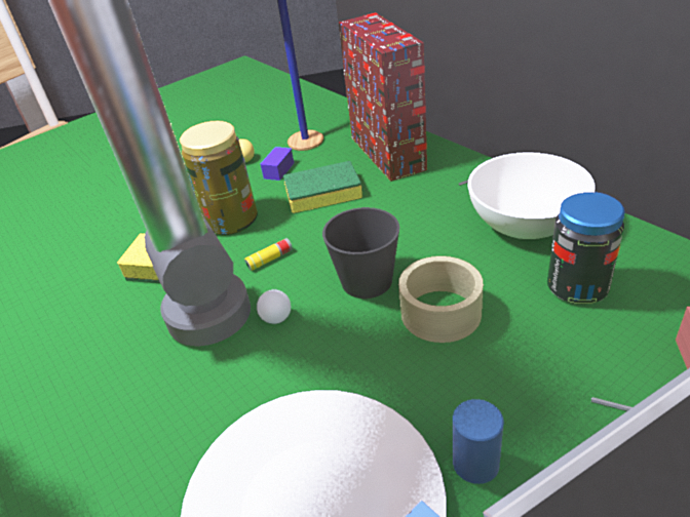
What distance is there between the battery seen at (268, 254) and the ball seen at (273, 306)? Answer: 12.5 cm
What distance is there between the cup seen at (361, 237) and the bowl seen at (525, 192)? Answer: 25.5 cm
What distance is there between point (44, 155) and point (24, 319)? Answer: 49.8 cm
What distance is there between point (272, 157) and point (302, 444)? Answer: 53.5 cm
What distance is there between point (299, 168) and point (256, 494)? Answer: 58.2 cm
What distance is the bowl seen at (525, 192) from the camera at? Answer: 83.4 cm
